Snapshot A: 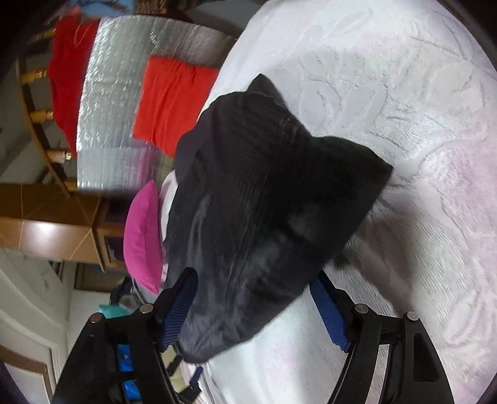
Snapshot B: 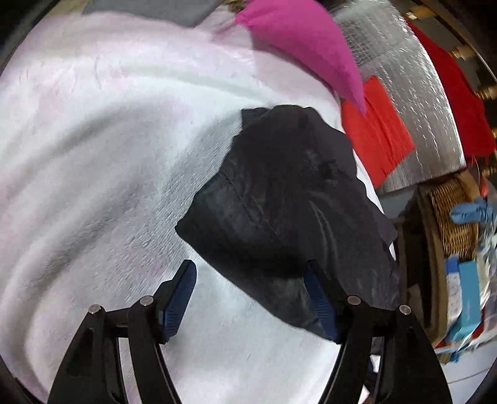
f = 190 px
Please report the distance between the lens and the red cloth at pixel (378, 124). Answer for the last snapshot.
I'd estimate 23 inches.

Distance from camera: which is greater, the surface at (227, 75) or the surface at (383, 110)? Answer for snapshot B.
Farther: the surface at (383, 110)

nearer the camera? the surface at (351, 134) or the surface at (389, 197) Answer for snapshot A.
The surface at (389, 197) sits closer.

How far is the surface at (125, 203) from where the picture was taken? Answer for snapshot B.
Close to 5 inches.

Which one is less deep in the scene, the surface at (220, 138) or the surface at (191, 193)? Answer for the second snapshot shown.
The surface at (191, 193), I think.

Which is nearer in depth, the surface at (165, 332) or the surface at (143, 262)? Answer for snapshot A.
The surface at (165, 332) sits closer.

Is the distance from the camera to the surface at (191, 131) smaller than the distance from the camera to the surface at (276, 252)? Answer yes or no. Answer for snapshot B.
no

